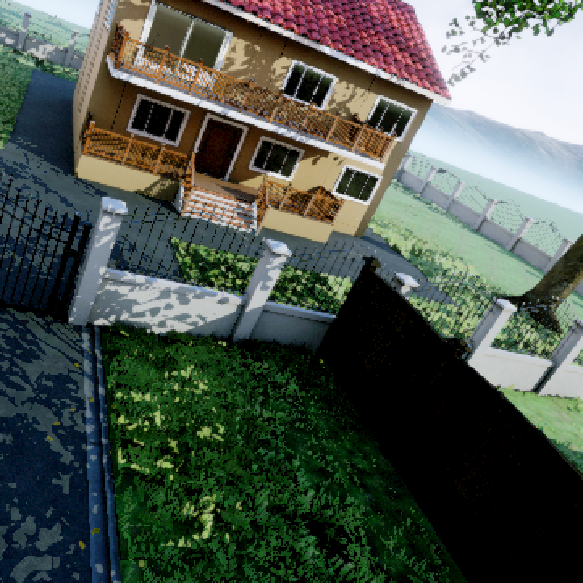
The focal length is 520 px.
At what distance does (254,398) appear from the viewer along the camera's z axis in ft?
31.9

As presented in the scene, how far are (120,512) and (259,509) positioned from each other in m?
1.97

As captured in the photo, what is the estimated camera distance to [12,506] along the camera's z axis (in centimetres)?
601

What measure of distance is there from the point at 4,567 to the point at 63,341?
4074 millimetres

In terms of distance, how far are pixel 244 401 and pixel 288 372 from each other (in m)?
1.49

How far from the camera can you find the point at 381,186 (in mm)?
22952

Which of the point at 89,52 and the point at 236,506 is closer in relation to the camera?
the point at 236,506

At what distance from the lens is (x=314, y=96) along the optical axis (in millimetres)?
19514

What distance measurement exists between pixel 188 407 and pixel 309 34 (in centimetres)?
1437

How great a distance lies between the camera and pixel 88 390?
8.18 m

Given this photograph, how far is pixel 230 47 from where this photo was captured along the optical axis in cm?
1729

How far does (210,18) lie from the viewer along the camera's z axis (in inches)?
650

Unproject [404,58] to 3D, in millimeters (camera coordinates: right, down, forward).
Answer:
(4401, -9356, 20681)

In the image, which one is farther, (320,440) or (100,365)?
(320,440)

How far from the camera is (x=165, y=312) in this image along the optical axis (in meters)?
10.2

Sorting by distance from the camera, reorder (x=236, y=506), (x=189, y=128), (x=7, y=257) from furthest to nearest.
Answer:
1. (x=189, y=128)
2. (x=7, y=257)
3. (x=236, y=506)

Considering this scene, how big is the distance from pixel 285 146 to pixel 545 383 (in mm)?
11661

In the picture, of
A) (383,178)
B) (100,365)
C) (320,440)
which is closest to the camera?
(100,365)

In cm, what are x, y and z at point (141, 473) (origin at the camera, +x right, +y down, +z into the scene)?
(-213, 250, 726)

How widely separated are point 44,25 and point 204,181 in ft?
139

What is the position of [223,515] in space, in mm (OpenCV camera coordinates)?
(-977, 2984, 7292)

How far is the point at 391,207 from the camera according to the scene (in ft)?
107

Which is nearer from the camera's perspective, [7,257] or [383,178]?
[7,257]
